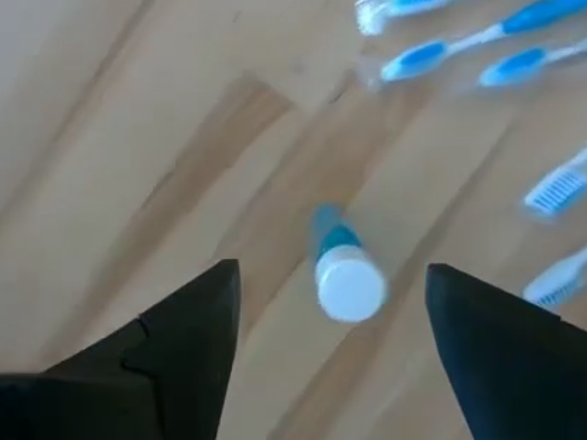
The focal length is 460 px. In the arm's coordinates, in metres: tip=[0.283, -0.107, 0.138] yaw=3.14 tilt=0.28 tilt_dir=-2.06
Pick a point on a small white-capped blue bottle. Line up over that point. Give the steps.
Small white-capped blue bottle: at (341, 270)
Spot straight below the gripper: (281, 213)
Gap right in the picture ≈ 0.010 m
Gap up in the picture ≈ -0.008 m
Picture right, in the arm's axes = (cos(yaw), sin(yaw)) = (cos(3.14), sin(3.14)) = (-1.000, 0.002)
Picture up, in the arm's axes = (-sin(yaw), cos(yaw)) = (-0.002, -1.000)
Move = gap right × picture right + gap up × picture up = 0.010 × (-1.000, 0.002) + (-0.008) × (-0.002, -1.000) = (-0.010, 0.008) m
Target = tip + move = (0.283, -0.107) + (-0.010, 0.008) = (0.273, -0.099) m
Length of the move = √((-0.010)² + 0.008²) = 0.013 m
Lined up already (within 0.02 m)? 0.013 < 0.02, so yes
